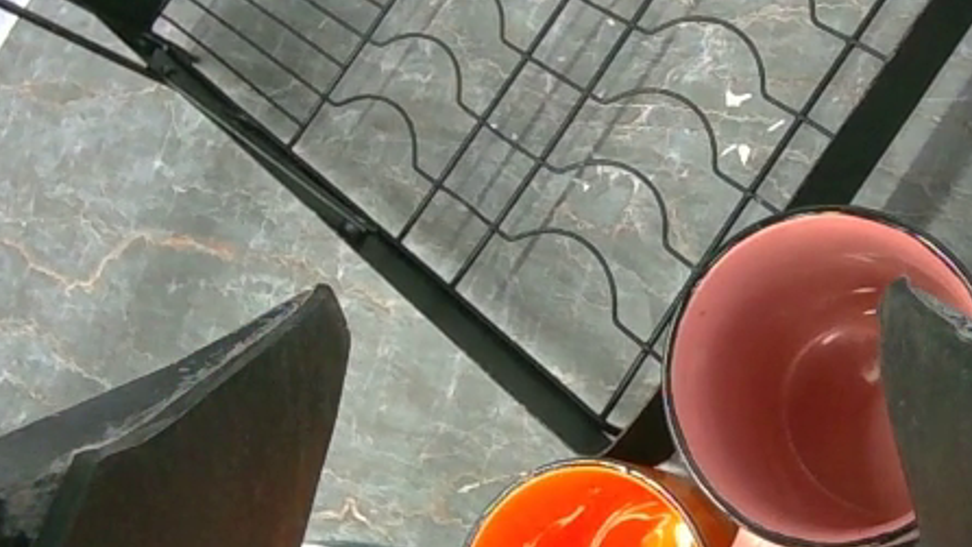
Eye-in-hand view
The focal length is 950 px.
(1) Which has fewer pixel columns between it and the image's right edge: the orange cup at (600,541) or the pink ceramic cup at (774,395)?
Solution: the pink ceramic cup
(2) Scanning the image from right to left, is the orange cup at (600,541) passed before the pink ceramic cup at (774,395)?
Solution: no
